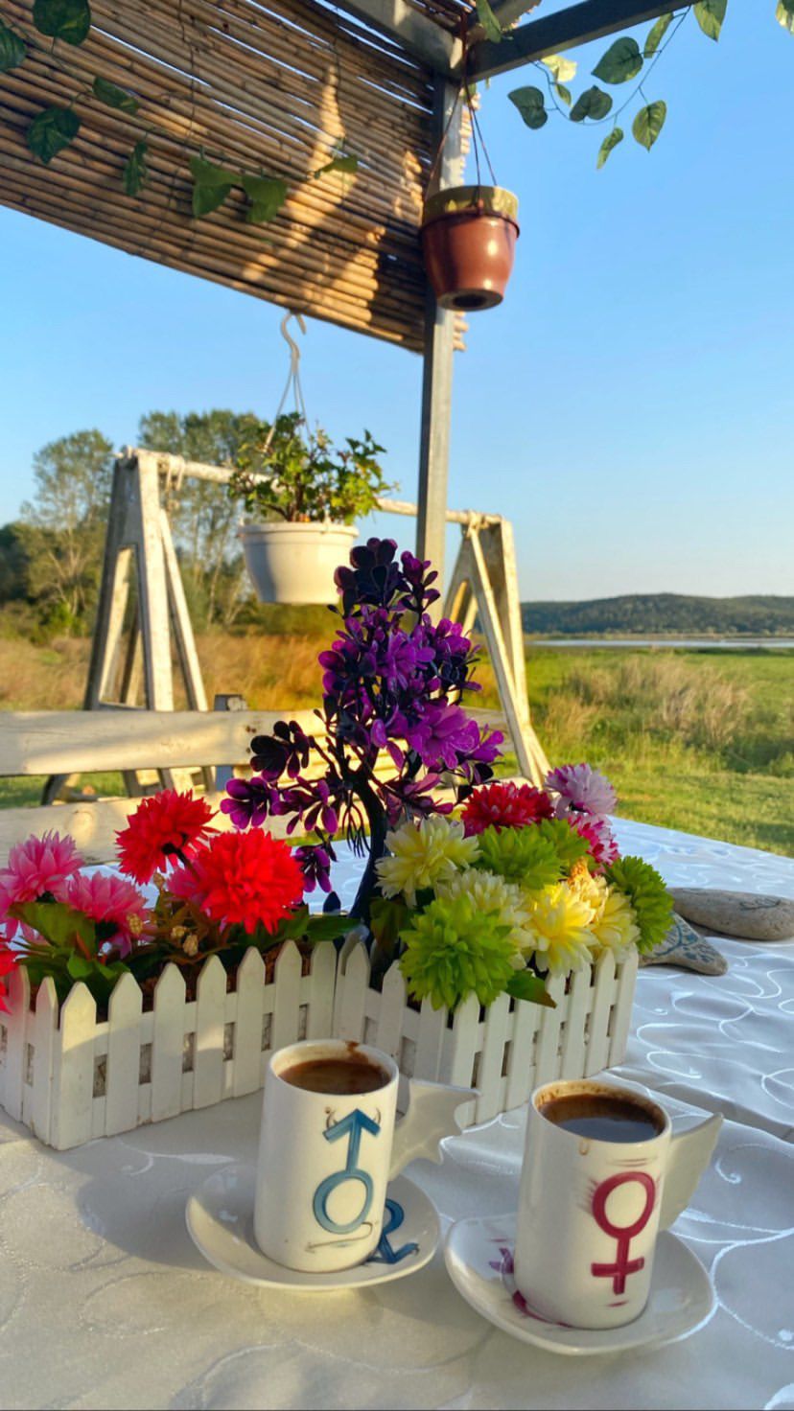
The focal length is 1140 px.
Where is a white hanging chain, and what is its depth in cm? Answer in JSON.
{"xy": [291, 376], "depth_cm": 178.0}
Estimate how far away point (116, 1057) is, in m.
0.671
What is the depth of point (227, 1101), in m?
0.723
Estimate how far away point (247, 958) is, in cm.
72.1
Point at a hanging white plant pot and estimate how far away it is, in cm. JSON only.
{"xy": [295, 559], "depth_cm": 172.5}
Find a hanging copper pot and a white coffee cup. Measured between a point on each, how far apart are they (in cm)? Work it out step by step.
Hanging copper pot: at (469, 244), depth ≈ 153.1 cm
White coffee cup: at (600, 1207), depth ≈ 52.5 cm
Offset in the image plane ≈ 85.3 cm
Depth offset = 153.1 − 52.5 = 100.6 cm
Distance = √(offset in the image plane² + depth offset²) = √(85.3² + 100.6²) = 131.9 cm
